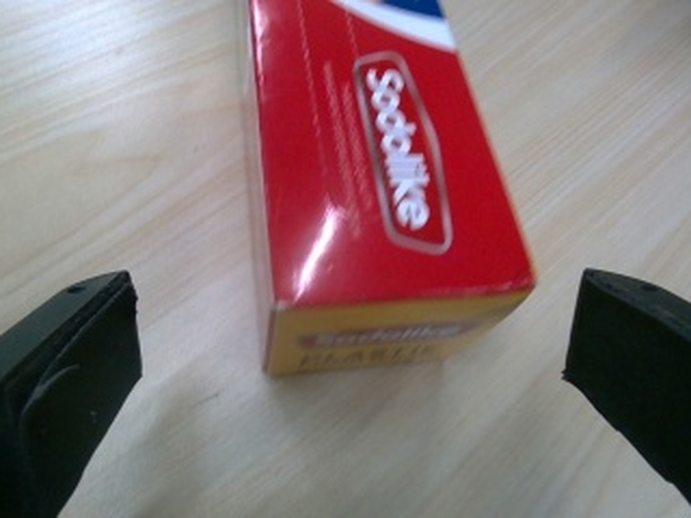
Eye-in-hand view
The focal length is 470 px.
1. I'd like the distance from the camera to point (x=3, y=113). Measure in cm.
15
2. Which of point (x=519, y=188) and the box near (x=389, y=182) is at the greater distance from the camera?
point (x=519, y=188)
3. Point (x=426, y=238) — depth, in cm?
10
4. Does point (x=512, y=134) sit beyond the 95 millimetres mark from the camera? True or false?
true
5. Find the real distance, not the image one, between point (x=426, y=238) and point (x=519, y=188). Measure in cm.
8
